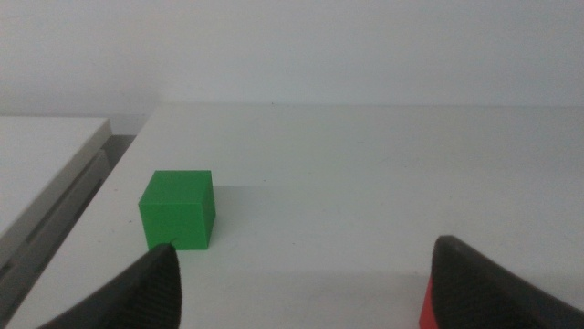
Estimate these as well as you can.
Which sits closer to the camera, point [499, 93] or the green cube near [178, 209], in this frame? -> the green cube near [178, 209]
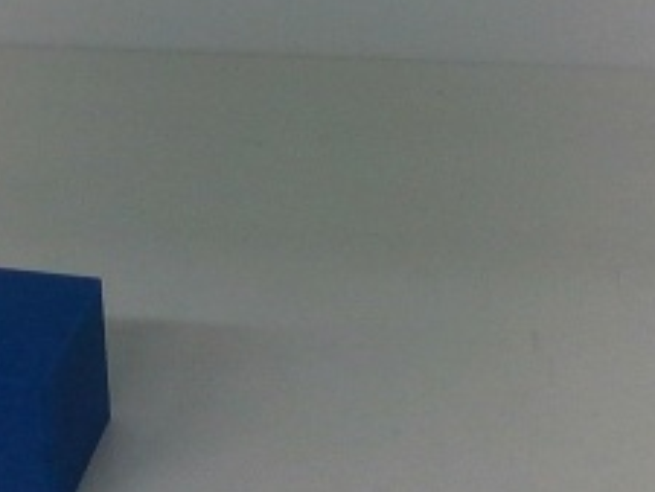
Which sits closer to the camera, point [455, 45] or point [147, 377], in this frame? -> point [147, 377]
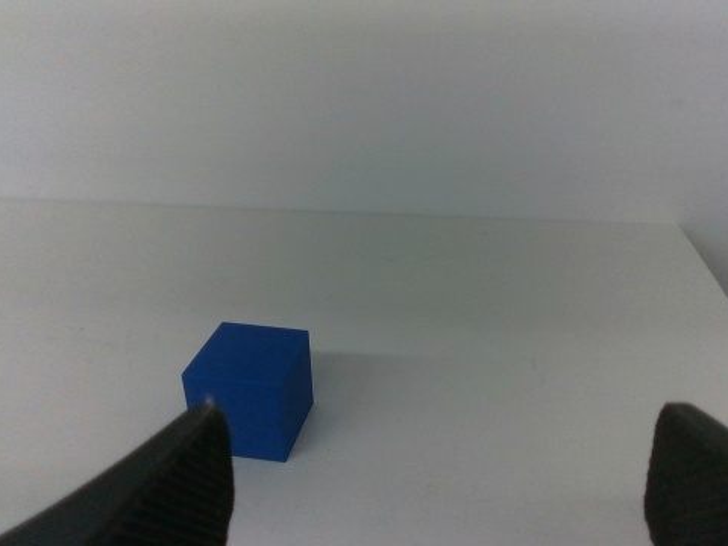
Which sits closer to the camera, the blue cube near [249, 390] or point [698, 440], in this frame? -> point [698, 440]
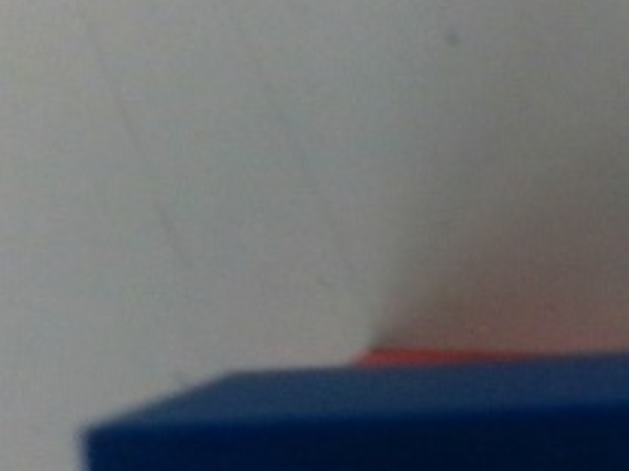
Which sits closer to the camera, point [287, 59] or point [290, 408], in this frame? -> point [290, 408]
